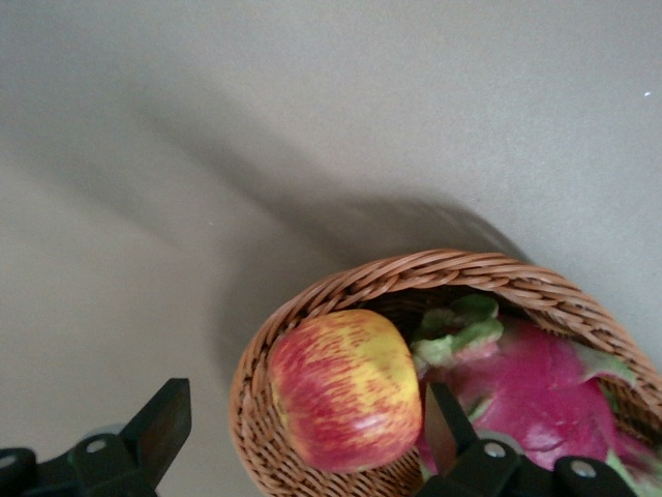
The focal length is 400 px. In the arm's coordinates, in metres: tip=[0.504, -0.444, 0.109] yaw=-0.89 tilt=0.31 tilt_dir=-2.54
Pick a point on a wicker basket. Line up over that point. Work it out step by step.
Wicker basket: pixel (398, 287)
Where the gripper would land: (309, 404)
Offset right in the image ≈ 0.042 m
Offset up in the image ≈ 0.029 m
Image right, in the arm's axes = (cos(yaw), sin(yaw)) = (cos(-0.89), sin(-0.89)) = (0.629, -0.777)
Image up, in the arm's axes = (-sin(yaw), cos(yaw)) = (0.777, 0.629)
Move = offset right × image right + offset up × image up = 0.042 × (0.629, -0.777) + 0.029 × (0.777, 0.629) = (0.049, -0.014) m
Target = tip + move = (0.504, -0.444) + (0.049, -0.014) = (0.553, -0.458) m
Distance to move = √(0.049² + (-0.014)²) = 0.051 m
Lined up before the move (within 0.02 m)? 0.051 ≥ 0.02, so no
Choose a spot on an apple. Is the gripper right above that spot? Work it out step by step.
Apple: pixel (341, 370)
Where the gripper would land: (309, 404)
Offset right in the image ≈ 0.014 m
Offset up in the image ≈ 0.014 m
Image right, in the arm's axes = (cos(yaw), sin(yaw)) = (cos(-0.89), sin(-0.89)) = (0.629, -0.777)
Image up, in the arm's axes = (-sin(yaw), cos(yaw)) = (0.777, 0.629)
Move = offset right × image right + offset up × image up = 0.014 × (0.629, -0.777) + 0.014 × (0.777, 0.629) = (0.020, -0.002) m
Target = tip + move = (0.504, -0.444) + (0.020, -0.002) = (0.524, -0.446) m
Distance to move = √(0.020² + (-0.002)²) = 0.02010 m
Lined up (within 0.02 m)? 0.02010 ≥ 0.02, so no
